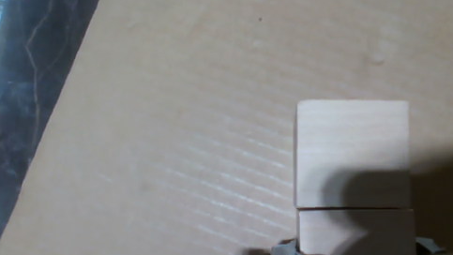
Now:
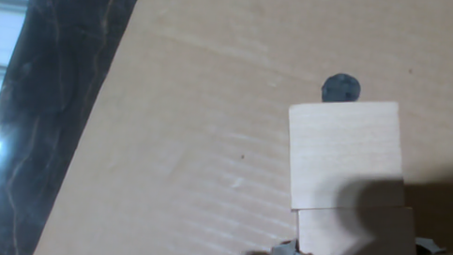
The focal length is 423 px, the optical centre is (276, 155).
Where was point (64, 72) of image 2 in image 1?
out of view
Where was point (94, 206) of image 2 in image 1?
[106, 77]
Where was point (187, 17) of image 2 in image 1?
out of view
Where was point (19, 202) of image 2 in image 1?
[31, 77]
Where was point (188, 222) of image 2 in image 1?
[199, 90]
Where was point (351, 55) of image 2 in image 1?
out of view
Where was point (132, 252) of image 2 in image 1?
[146, 119]
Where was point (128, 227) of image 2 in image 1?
[140, 96]
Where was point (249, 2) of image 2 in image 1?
out of view
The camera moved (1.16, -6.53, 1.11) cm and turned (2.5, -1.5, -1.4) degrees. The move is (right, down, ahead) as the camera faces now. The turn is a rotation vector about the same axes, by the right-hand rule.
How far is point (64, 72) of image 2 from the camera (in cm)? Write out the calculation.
In image 1: out of view, so can't triangulate
Estimated depth: about 25.8 cm
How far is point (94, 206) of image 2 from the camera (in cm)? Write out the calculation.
In image 1: (106, 77)
Lens distortion: small
Corrected for the turn = (106, 77) rotated by (-2.5, 1.5, 1.4) degrees = (122, 93)
Shift in y = 93 - 206 = -113 px
Pixels from centre = 93 - 155 = -62 px
Depth = (focal length * move down - pixels from centre * move ahead) / shift = (423 * (-6.53) - (-62) * 1.11) / (-113) = (-2762.19 - (-68.82)) / (-113) = -2693.37 / (-113) = 23.8 cm
